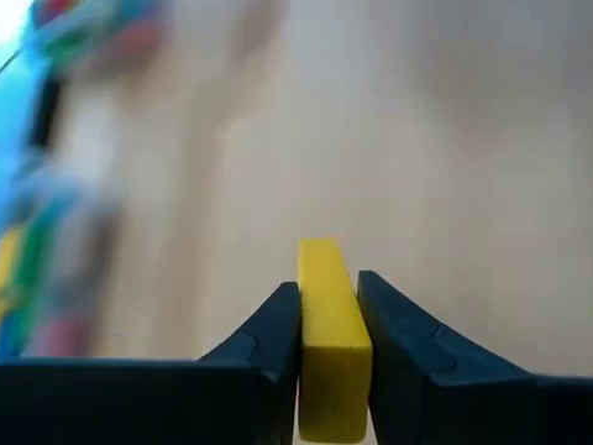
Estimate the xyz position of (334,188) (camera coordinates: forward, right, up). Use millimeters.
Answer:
(271, 25, 23)

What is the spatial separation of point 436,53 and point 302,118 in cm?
9.9

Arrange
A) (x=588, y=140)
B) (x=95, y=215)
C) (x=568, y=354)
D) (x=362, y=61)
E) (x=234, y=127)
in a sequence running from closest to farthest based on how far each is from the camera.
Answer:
(x=568, y=354) → (x=588, y=140) → (x=362, y=61) → (x=234, y=127) → (x=95, y=215)

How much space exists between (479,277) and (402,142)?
0.10 m

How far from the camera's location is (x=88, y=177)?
0.39m

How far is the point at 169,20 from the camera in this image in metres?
0.40

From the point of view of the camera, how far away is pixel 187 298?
29.8 centimetres

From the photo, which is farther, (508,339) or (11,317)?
(11,317)

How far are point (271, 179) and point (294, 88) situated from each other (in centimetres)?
7.5

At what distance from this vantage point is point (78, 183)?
395mm

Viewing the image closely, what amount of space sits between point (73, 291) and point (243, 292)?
0.16m

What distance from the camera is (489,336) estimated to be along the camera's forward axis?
0.688 feet

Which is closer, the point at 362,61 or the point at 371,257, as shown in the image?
the point at 371,257

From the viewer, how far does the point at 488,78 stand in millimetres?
248

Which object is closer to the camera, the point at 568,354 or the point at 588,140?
the point at 568,354

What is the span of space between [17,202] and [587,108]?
48.1 centimetres

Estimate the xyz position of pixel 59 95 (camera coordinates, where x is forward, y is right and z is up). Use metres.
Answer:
(0.455, -0.280, 0.150)

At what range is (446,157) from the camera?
24.5cm

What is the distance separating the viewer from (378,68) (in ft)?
0.93

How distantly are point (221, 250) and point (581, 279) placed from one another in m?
0.22

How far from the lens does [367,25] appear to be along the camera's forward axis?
0.30 meters

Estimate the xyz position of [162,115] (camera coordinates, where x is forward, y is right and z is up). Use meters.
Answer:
(0.368, -0.126, 0.100)

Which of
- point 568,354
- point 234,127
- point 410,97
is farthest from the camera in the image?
point 234,127
